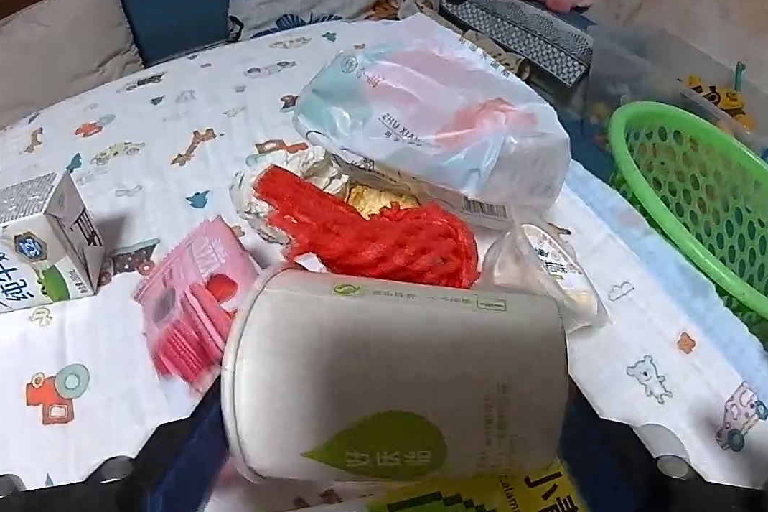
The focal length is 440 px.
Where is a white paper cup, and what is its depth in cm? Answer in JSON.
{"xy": [346, 377], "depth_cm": 9.6}
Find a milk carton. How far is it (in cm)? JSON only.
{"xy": [23, 244], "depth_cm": 17.3}
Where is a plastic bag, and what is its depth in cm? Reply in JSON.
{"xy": [421, 102], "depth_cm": 20.3}
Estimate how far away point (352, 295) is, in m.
0.11
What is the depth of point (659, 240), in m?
0.25
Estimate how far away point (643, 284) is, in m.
0.23
